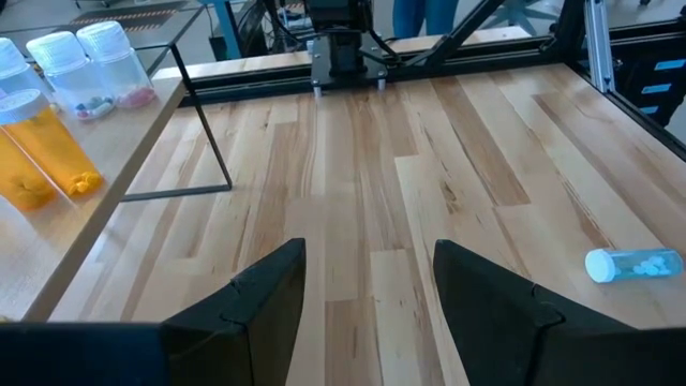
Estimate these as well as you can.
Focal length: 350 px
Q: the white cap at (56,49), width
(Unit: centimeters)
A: 3 cm
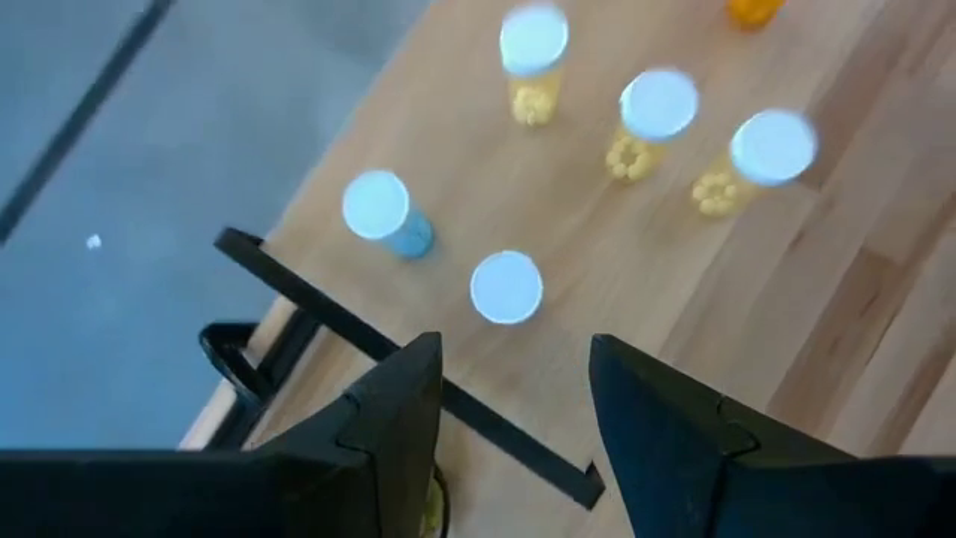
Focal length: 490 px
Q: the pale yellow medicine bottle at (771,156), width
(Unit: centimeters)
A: 2 cm
